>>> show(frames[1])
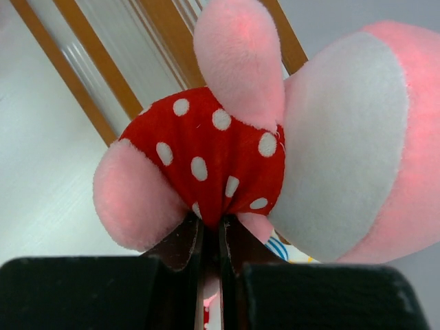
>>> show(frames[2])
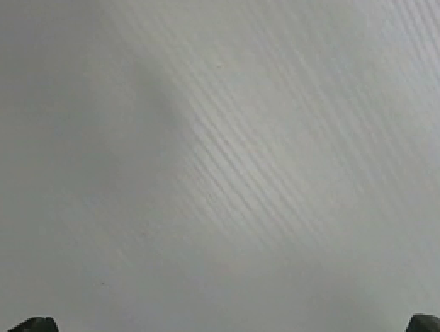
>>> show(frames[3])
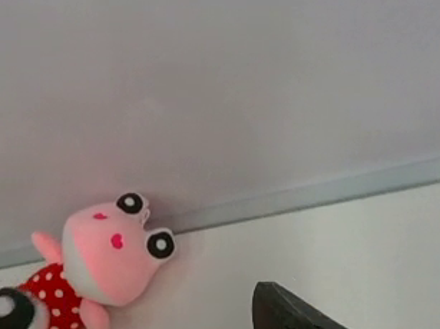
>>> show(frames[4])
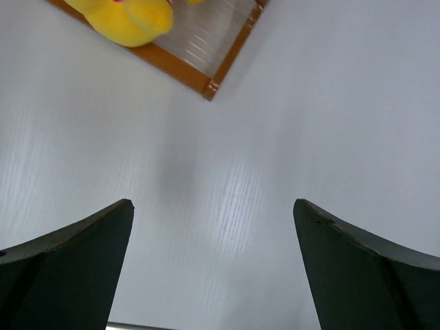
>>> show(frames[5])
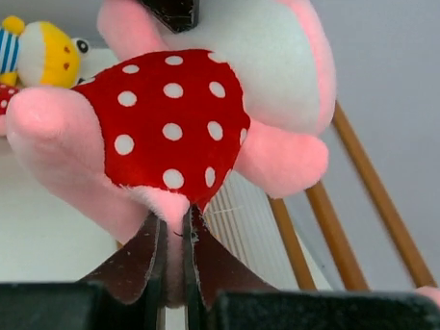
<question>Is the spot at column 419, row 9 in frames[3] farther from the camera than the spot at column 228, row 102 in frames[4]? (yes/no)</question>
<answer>yes</answer>
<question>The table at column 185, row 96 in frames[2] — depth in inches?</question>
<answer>12</answer>
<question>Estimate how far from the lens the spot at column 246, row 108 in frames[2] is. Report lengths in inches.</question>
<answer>12</answer>
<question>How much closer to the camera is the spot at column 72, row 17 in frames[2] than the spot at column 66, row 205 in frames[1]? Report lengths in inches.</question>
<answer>6</answer>
